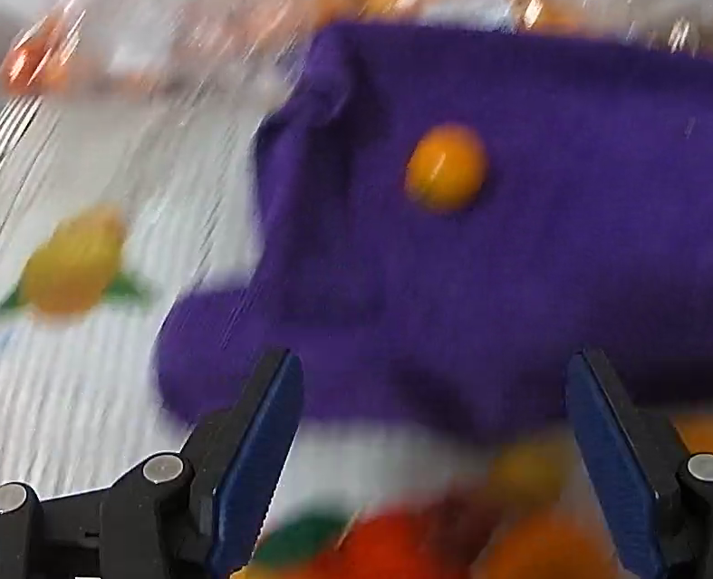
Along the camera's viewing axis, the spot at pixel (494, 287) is 22.3 cm out.
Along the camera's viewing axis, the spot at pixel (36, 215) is 25.9 cm out.
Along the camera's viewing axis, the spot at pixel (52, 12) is 30.2 cm out.
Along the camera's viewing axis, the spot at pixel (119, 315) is 22.7 cm out.
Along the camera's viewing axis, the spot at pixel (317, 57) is 26.3 cm out.
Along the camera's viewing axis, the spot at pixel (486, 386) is 17.3 cm out.
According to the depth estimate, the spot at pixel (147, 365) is 21.4 cm from the camera.
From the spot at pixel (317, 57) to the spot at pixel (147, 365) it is 16.8 cm.
